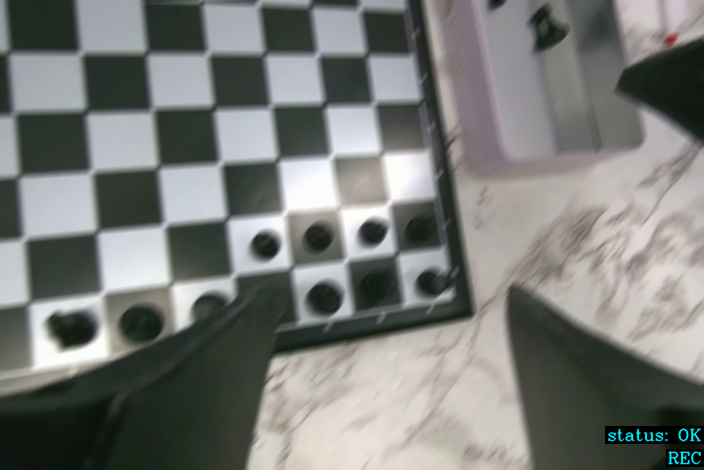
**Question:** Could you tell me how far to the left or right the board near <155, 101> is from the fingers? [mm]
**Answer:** 133 left

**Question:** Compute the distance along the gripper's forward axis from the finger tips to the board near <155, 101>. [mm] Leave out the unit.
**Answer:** 147

